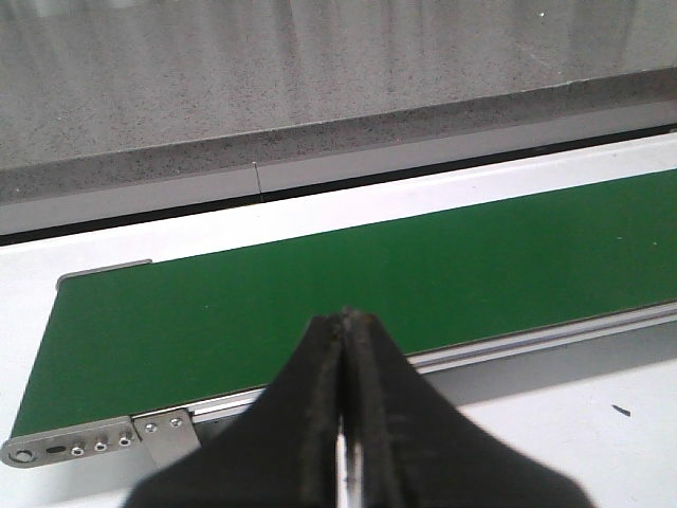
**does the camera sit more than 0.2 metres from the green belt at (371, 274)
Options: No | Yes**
Yes

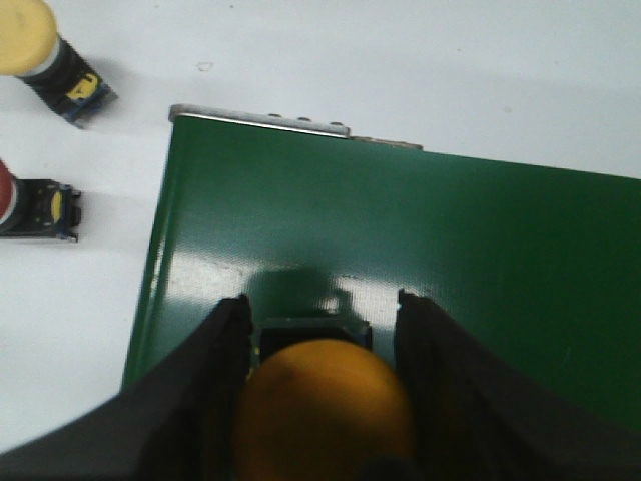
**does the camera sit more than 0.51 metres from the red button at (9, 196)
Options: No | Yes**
No

